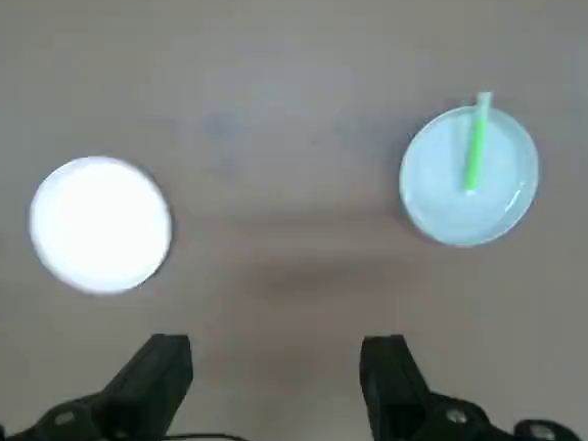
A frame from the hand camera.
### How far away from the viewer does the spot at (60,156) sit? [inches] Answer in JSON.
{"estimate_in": 21.4}

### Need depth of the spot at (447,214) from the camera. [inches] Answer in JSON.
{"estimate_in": 21.4}

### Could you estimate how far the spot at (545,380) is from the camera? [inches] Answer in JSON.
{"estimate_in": 23.3}

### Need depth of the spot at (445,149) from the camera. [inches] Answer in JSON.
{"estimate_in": 20.9}

